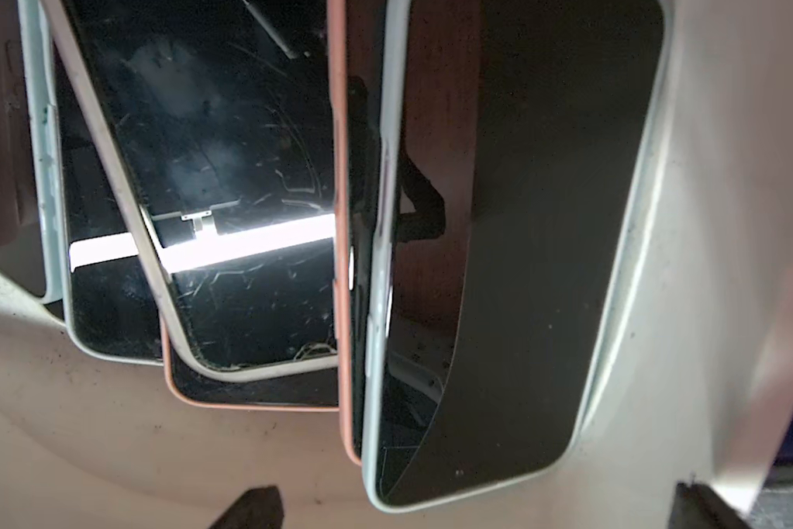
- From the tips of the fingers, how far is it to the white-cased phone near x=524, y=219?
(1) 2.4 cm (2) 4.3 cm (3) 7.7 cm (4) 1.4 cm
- 3
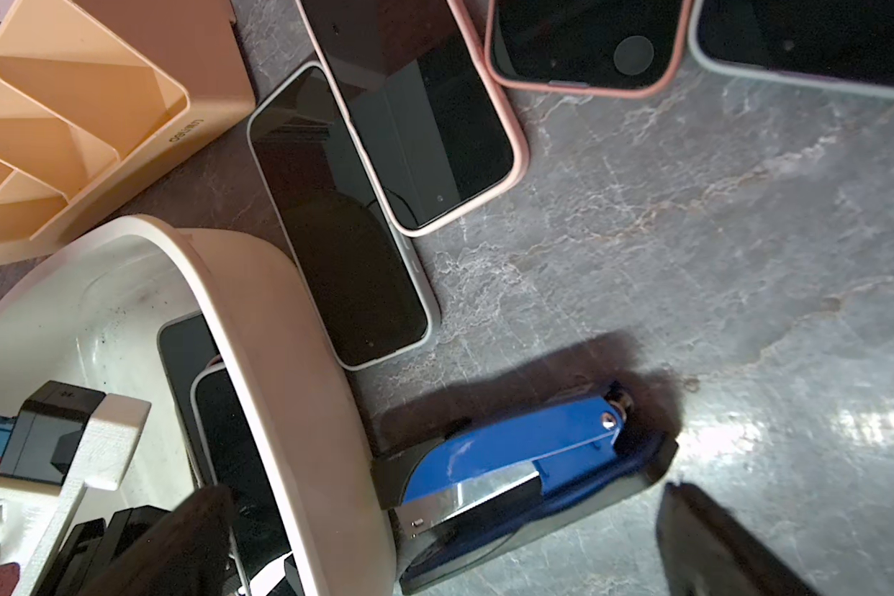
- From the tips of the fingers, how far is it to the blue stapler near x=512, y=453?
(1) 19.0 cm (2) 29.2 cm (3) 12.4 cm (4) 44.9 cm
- 3
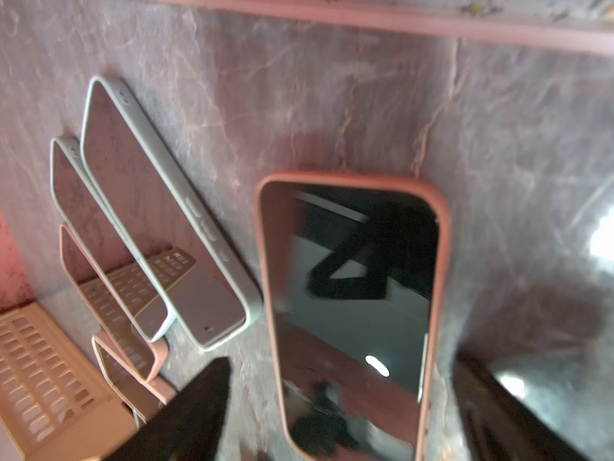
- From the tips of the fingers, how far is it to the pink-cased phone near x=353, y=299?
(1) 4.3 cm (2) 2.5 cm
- 2
